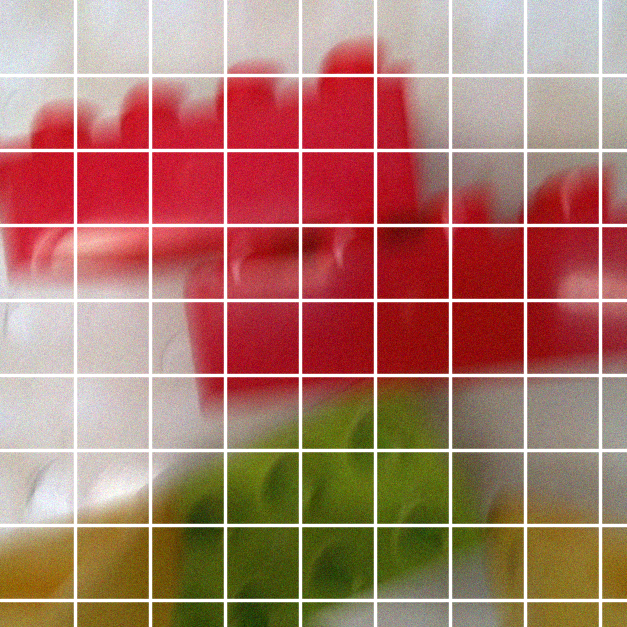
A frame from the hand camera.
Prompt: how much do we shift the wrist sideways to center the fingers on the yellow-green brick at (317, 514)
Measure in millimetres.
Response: Left by 3 millimeters

